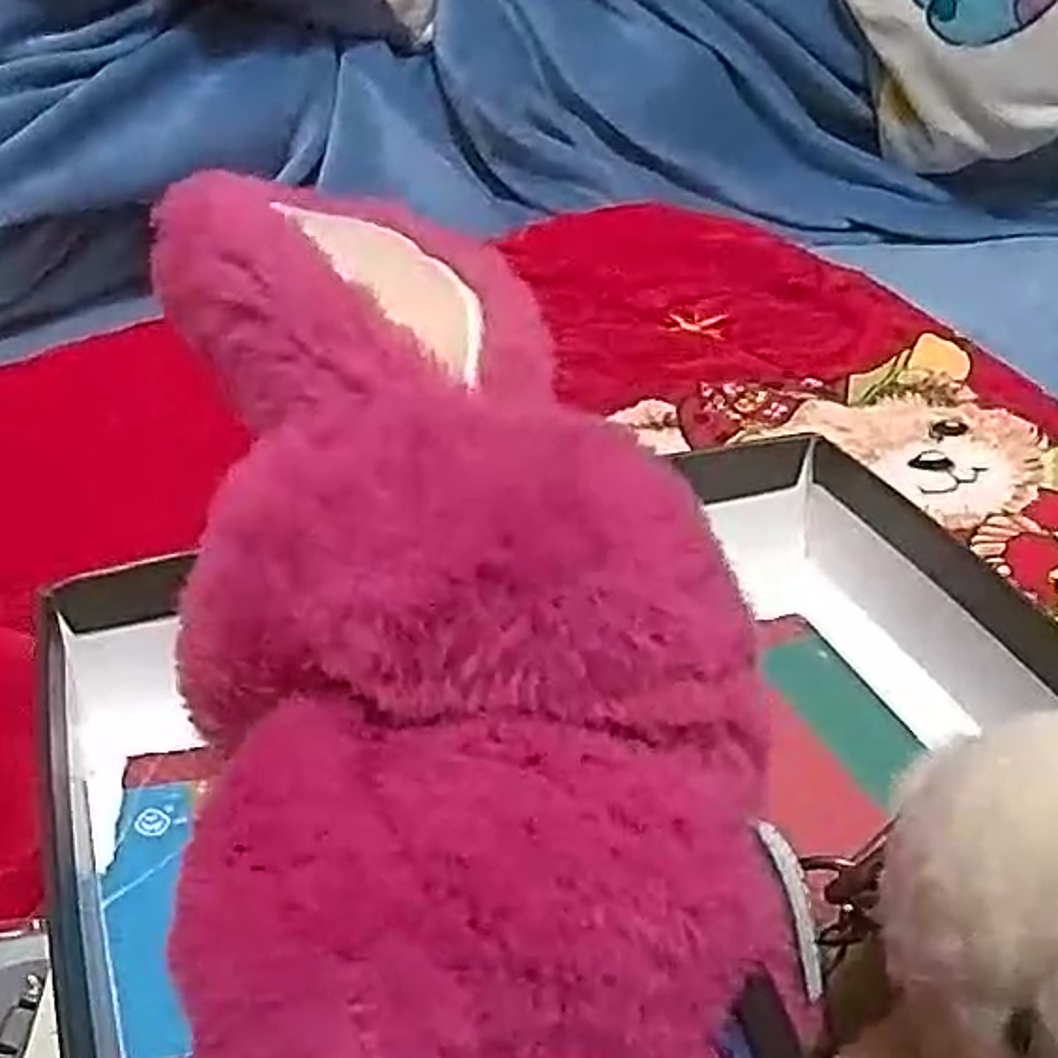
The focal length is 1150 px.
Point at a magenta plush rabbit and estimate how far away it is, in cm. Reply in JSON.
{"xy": [478, 886], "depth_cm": 9.0}
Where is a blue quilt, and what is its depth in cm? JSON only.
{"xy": [124, 6], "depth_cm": 55.6}
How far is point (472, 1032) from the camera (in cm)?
8.5
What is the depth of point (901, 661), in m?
0.275
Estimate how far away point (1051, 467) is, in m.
0.367
